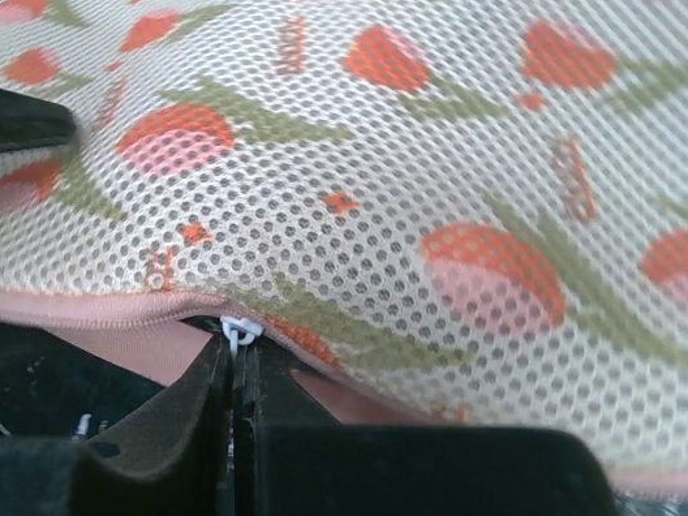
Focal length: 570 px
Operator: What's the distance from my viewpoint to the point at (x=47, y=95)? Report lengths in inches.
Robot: Approximately 6 in.
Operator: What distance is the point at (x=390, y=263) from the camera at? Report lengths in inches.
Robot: Approximately 5 in.
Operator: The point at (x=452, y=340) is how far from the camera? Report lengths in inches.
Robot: Approximately 5 in.
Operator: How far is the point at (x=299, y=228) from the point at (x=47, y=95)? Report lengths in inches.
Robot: Approximately 4 in.
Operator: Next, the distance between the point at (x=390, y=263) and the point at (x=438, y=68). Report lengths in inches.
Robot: Approximately 2 in.
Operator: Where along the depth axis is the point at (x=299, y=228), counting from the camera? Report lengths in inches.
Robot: Approximately 5 in.
